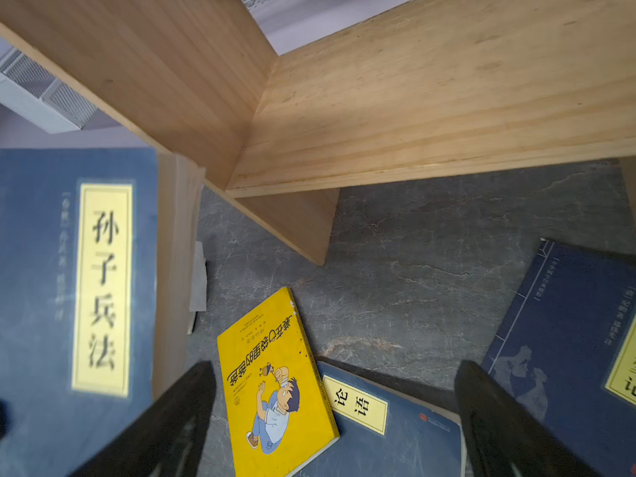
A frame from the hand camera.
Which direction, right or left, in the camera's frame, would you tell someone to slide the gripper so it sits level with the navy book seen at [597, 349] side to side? right
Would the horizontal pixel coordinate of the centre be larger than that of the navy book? no
